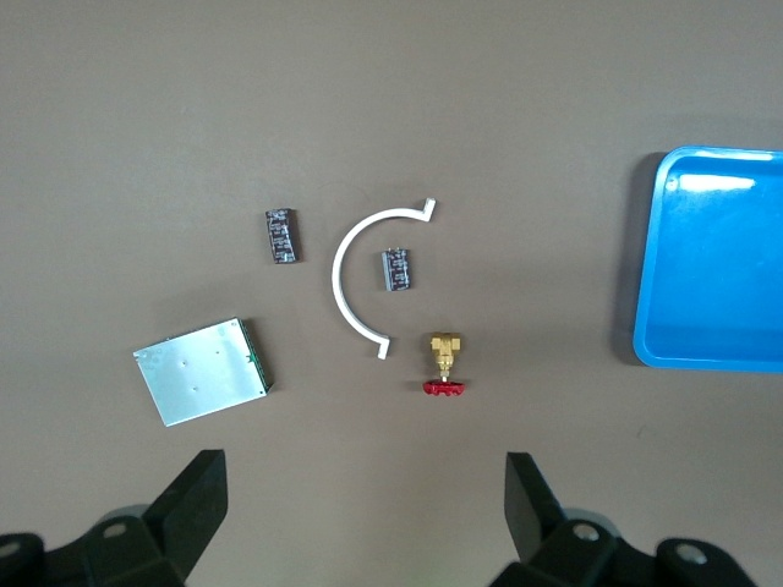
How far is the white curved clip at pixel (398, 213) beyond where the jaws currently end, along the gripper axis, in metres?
Something like 0.394m.

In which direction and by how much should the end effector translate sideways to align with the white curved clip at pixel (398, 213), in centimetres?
Around 1.3cm right.

